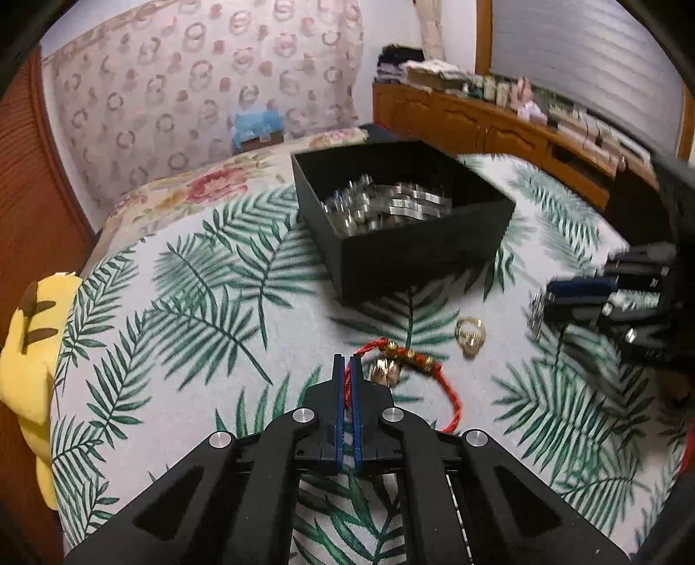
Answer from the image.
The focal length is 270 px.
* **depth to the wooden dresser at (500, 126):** 100.5 centimeters.
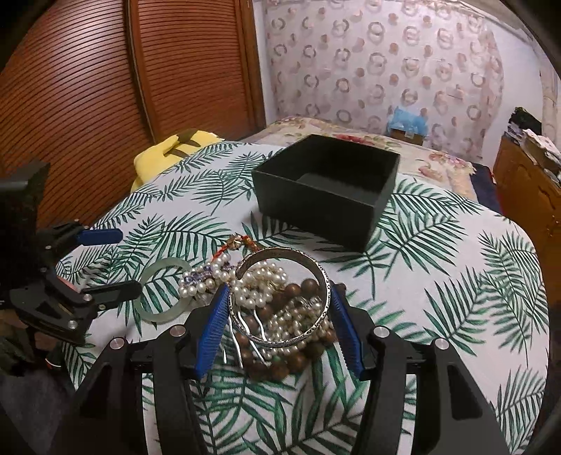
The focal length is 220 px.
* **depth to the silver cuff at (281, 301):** 15.7 centimeters.
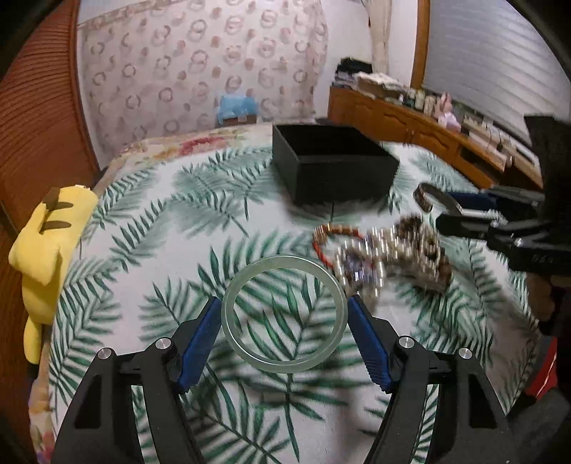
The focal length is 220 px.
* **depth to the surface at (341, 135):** 30.3 centimeters.
